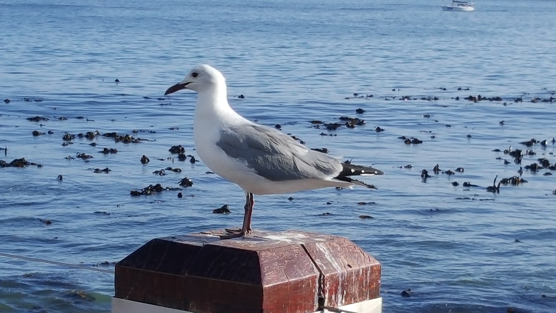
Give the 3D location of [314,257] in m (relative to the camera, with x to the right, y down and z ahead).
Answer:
(0.10, 0.28, 2.50)

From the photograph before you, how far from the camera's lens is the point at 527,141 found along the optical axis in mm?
17203

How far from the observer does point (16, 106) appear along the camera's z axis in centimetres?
2089

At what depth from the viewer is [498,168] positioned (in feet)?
47.6

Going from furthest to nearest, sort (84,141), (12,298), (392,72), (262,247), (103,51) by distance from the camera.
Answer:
(103,51)
(392,72)
(84,141)
(12,298)
(262,247)

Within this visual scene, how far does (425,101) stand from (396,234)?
547 inches

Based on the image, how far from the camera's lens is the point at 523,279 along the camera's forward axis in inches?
359

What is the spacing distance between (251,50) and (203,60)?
658 cm

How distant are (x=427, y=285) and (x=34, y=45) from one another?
36.8 m

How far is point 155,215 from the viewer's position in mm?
11039

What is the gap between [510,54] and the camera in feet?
143

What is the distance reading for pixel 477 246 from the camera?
10.1 meters

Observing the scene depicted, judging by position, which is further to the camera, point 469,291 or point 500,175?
point 500,175

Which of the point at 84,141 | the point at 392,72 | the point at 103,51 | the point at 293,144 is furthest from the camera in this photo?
the point at 103,51

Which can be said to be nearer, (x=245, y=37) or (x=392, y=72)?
(x=392, y=72)

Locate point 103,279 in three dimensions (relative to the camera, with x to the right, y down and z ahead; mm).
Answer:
(-1720, 1210, 8734)

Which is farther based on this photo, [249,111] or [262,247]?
[249,111]

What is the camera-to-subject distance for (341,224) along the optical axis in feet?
35.4

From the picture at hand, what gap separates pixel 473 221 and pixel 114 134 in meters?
7.83

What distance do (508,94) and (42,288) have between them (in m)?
19.6

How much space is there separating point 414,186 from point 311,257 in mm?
10590

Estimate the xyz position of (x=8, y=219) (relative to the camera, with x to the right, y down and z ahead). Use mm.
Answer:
(-3250, 762, 10680)

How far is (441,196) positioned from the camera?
12531 millimetres
